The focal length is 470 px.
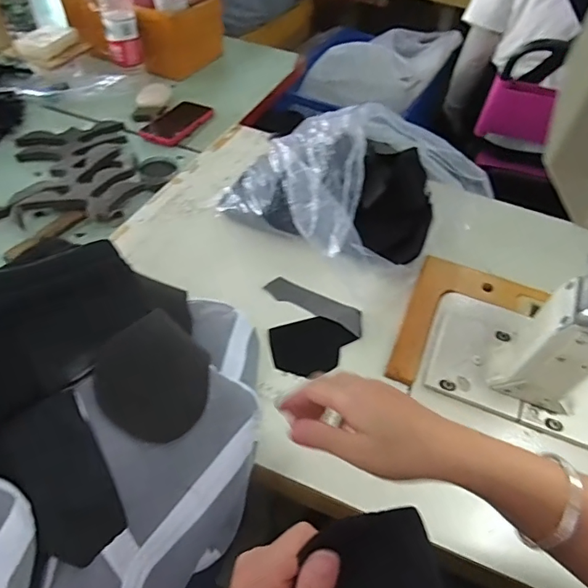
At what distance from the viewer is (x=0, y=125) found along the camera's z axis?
2.966 feet

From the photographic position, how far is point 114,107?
0.982 metres

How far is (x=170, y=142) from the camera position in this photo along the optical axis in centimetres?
88.9

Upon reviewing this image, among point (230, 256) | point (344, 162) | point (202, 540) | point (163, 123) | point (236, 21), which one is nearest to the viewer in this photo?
point (202, 540)

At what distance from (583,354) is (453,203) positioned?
31.8 cm

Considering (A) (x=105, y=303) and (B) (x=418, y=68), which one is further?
(B) (x=418, y=68)

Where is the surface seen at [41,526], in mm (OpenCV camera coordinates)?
(-178, 164, 338)

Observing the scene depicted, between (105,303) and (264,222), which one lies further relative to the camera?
(264,222)

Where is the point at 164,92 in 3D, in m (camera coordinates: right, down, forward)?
(-0.276, -0.430, 1.031)

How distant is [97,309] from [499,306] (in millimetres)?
447

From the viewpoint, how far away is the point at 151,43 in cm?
104.7

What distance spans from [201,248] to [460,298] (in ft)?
1.123

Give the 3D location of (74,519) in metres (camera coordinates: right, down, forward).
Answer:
(-0.161, 0.166, 0.351)

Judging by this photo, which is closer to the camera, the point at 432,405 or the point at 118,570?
the point at 118,570

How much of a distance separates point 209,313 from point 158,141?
0.521 meters

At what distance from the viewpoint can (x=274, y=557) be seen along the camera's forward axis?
0.913ft

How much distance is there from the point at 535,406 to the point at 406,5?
1.755 meters

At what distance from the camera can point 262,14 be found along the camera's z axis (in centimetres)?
144.6

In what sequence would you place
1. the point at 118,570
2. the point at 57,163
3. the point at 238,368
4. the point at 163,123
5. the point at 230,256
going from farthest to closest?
the point at 163,123, the point at 57,163, the point at 230,256, the point at 238,368, the point at 118,570

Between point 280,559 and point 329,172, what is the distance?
1.397 feet

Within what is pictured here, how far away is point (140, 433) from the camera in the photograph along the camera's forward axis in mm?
395

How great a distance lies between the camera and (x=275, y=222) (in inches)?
24.91

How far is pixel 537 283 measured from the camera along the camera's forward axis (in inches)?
24.39
